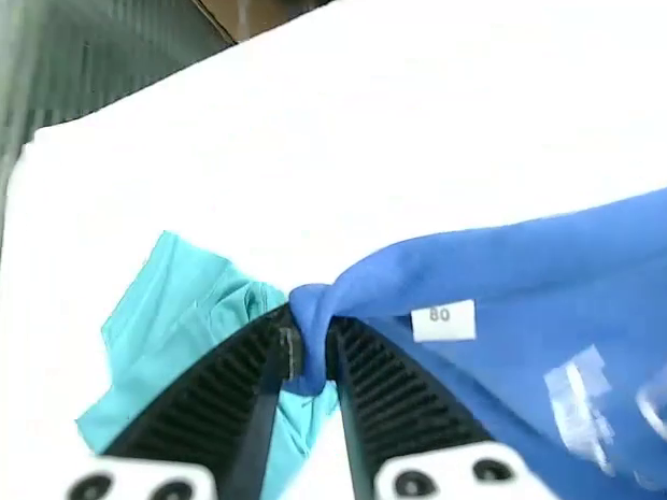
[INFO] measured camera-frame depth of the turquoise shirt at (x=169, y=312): 373 millimetres
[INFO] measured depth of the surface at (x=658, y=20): 315 millimetres
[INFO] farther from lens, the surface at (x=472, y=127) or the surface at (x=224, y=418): the surface at (x=472, y=127)
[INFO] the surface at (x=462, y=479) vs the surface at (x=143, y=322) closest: the surface at (x=462, y=479)
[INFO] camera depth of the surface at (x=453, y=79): 354 millimetres
